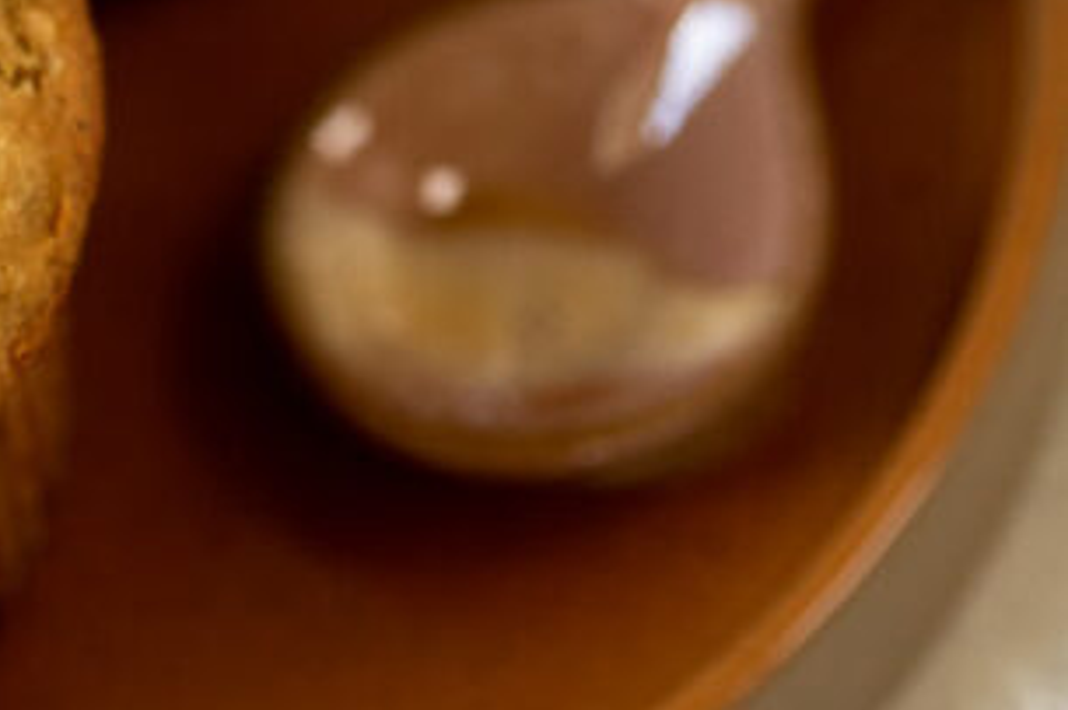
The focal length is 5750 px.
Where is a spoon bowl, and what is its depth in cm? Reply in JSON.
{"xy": [558, 229], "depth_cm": 38.8}
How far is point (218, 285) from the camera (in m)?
0.392
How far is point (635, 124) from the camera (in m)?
0.391
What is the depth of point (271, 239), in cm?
38.7
